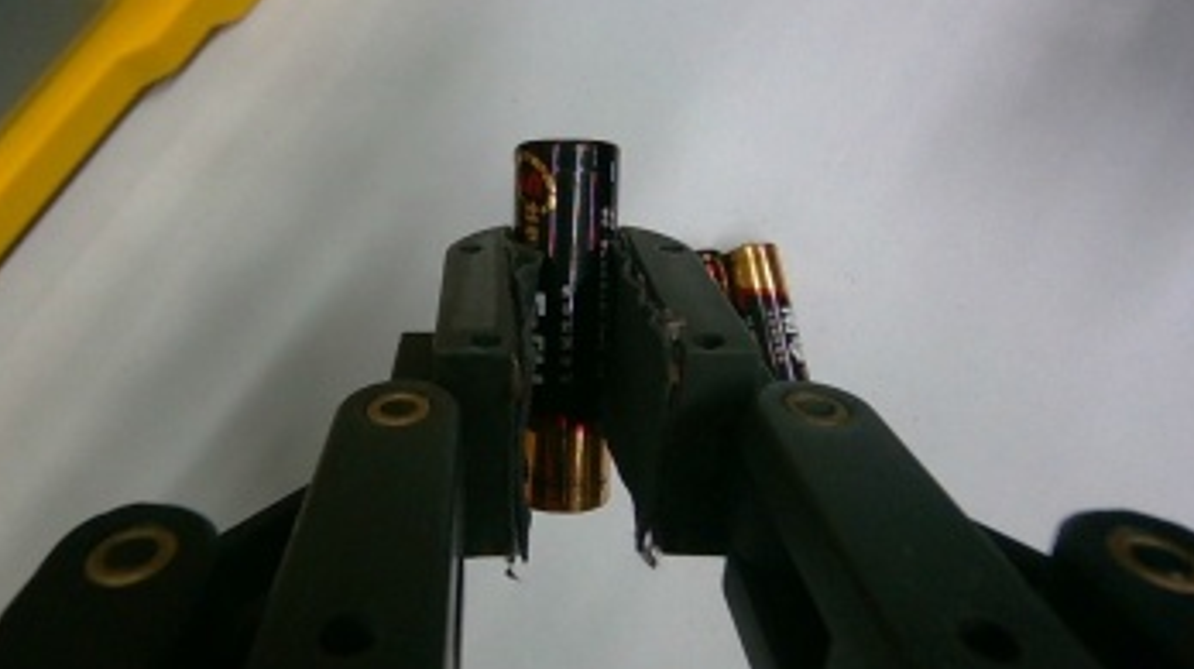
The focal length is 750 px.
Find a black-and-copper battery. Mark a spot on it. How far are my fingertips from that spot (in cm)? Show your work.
Where the fingertips would meet: at (561, 311), depth ~ 11.2 cm
Black-and-copper battery: at (567, 169), depth ~ 8.6 cm
Forward = object depth - fingertip depth = 8.6 - 11.2 = -2.6 cm
Right of the fingertips ~ -0.2 cm
Down from the fingertips ~ -1.8 cm
Total distance = sqrt(forward**2 + right**2 + down**2) = sqrt((-2.6)**2 + (-0.2)**2 + (-1.8)**2) = 3.2 cm
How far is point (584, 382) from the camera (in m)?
0.091
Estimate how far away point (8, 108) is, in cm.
17.2
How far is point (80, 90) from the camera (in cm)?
17.9
